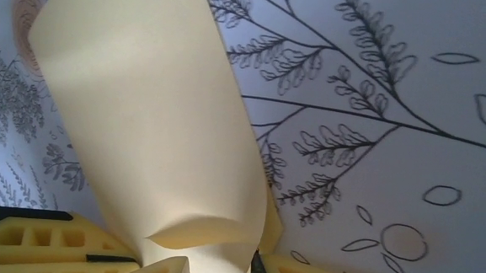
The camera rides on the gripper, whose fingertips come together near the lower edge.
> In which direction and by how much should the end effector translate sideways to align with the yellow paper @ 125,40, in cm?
3.3 cm to the left.
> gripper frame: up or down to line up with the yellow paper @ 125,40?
Up.
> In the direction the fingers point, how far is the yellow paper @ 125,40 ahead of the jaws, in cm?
Around 4.8 cm.
